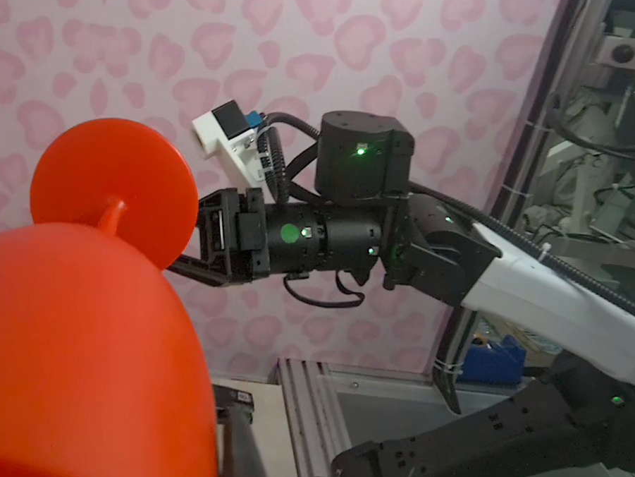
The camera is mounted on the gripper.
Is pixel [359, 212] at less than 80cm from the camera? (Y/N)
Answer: Y.
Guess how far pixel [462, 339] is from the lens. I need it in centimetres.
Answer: About 90.8cm.
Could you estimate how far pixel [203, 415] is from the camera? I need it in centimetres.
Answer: About 8.1cm.
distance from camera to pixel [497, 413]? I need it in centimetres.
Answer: About 55.0cm.
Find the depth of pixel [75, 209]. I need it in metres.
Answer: About 0.150m.
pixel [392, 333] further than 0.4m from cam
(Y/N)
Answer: Y.
